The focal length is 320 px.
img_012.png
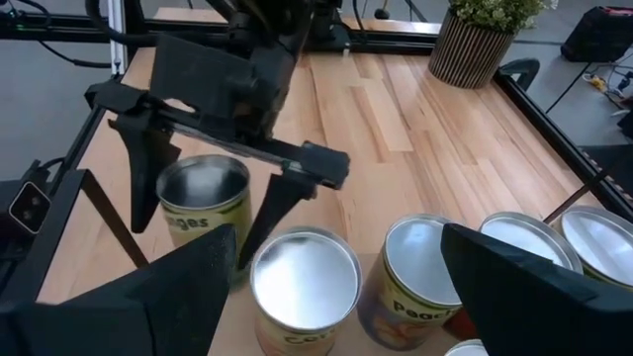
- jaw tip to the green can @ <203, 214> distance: 14 centimetres
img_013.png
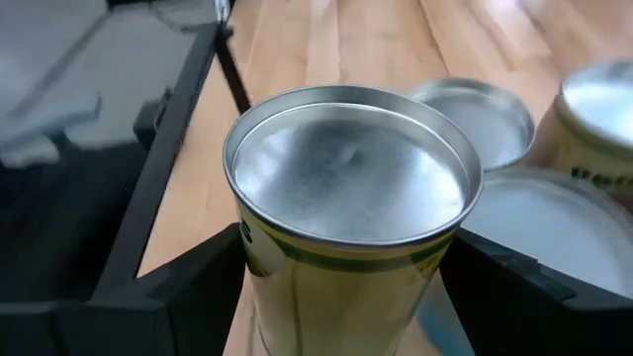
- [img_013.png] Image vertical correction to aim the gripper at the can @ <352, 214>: up
